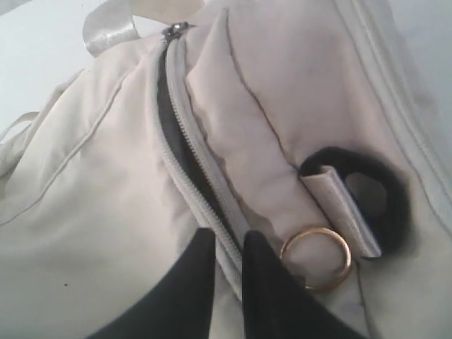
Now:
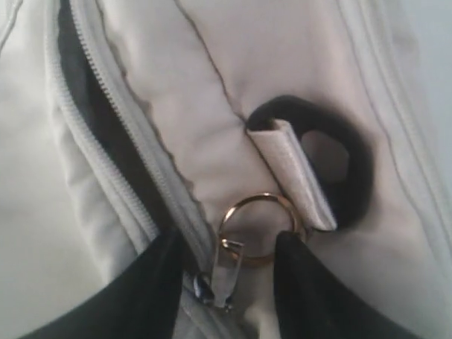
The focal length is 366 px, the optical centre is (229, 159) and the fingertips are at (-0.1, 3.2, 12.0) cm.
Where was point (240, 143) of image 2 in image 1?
[295, 187]
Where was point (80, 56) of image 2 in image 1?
[175, 126]
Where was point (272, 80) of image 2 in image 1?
[318, 135]
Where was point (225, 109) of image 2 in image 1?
[281, 161]
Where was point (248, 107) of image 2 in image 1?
[300, 158]
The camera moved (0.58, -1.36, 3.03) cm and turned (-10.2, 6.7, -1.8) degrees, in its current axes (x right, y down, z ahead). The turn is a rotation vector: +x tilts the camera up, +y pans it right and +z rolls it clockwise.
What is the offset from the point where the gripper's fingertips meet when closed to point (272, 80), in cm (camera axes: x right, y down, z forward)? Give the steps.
Same point in image 1: (318, 135)
Lens distortion: small
With the camera's turn undone = (318, 135) rotated by (10.2, -6.7, 1.8) degrees = (277, 71)
Parallax in y = 71 - 80 = -9 px, too small to triangulate
Depth ≈ 11.8 cm
Right of the camera = (x - centre x) * depth / focal length = (272 - 229) * 11.8 / 366 = 1.4 cm
Down from the camera = (y - centre y) * depth / focal length = (80 - 159) * 11.8 / 366 = -2.5 cm
Offset = (right, down, depth) - fingertips = (1.4, -2.5, 11.8) - (-0.1, 3.2, 12.0) = (1.5, -5.7, -0.2) cm
If I closed now, would that point be between the fingertips? no
